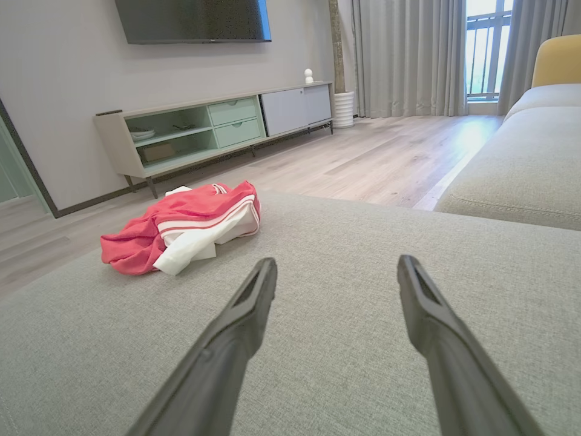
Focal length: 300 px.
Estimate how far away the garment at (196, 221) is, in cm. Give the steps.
Actual size ≈ 19.9 cm
Edge pixels: (108, 263), (256, 193)
Size in pixels = √((256 − 108)² + (263 − 193)²) = 164 px
Distance from the camera = focal length × actual size / size in pixels = 300 × 19.9 / 164 = 36.4 cm
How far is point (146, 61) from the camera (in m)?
1.944
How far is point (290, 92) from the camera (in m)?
2.521
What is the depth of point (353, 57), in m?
3.734
